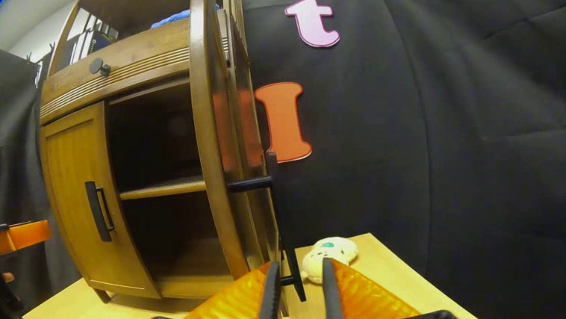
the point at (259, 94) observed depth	89.6 cm
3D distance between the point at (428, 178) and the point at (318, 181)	47.5 cm
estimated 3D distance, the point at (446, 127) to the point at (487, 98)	23.0 cm
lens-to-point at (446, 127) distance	75.6 cm
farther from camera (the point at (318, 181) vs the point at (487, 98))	the point at (318, 181)
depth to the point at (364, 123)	90.4 cm
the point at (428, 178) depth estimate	87.6 cm
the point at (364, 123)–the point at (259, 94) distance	43.5 cm
